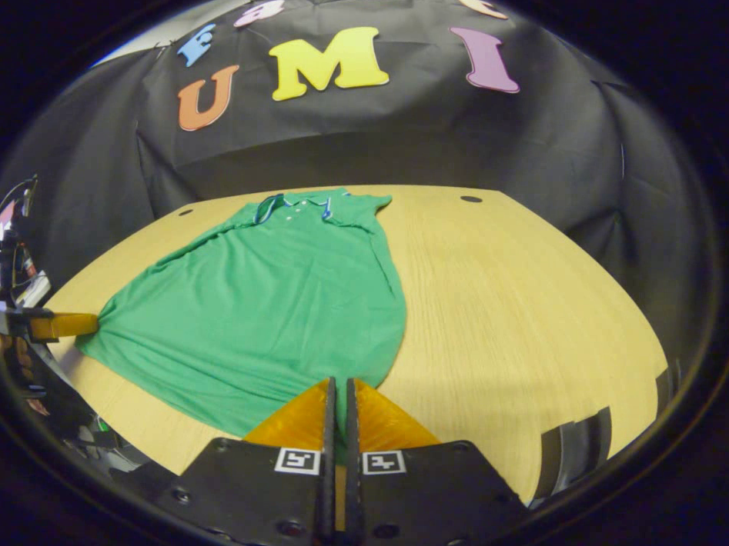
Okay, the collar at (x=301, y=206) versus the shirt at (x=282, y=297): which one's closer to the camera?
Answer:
The shirt is closer to the camera.
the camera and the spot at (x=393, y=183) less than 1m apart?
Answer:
Yes.
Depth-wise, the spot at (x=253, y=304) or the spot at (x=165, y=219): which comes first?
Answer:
Looks like the spot at (x=253, y=304).
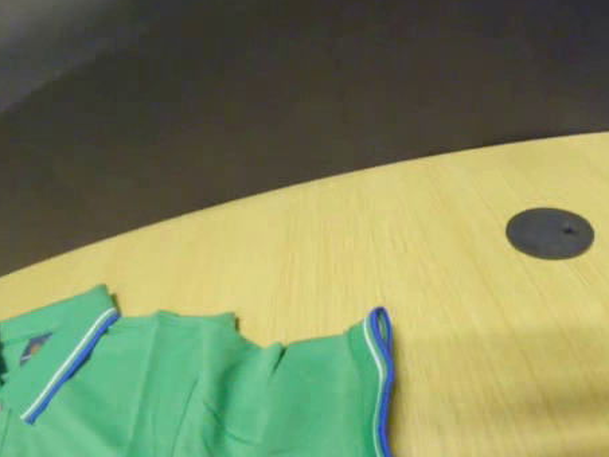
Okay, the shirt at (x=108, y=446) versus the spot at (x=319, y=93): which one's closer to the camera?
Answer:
The shirt at (x=108, y=446) is closer to the camera.
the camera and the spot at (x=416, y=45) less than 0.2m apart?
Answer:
No.
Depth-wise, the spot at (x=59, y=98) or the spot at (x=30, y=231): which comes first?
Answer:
Looks like the spot at (x=59, y=98).
